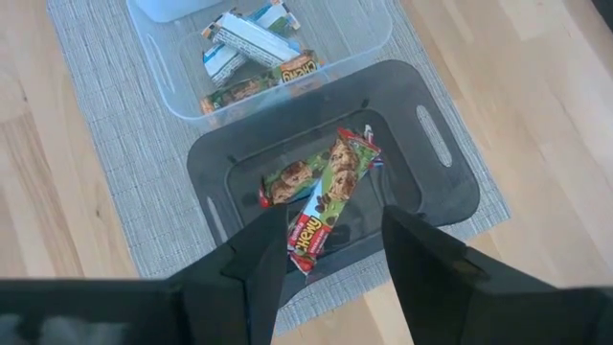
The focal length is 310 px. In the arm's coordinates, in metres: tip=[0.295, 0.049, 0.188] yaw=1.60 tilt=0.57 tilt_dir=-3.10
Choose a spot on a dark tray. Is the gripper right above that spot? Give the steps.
Dark tray: pixel (441, 182)
Spot straight below the gripper: (319, 230)
Error right in the image ~ 0.106 m
Error up in the image ~ 0.043 m
Image right, in the arm's axes = (cos(yaw), sin(yaw)) = (cos(1.60), sin(1.60)) = (-0.029, 1.000)
Image up, in the arm's axes = (-sin(yaw), cos(yaw)) = (-1.000, -0.029)
Move = error right * image right + error up * image up = 0.106 * (-0.029, 1.000) + 0.043 * (-1.000, -0.029) = (-0.046, 0.105) m
Target = tip + move = (0.295, 0.049) + (-0.046, 0.105) = (0.249, 0.154) m
Length of the move = sqrt((-0.046)**2 + 0.105**2) = 0.115 m
Lined up (within 0.02 m)? 0.115 >= 0.02, so no
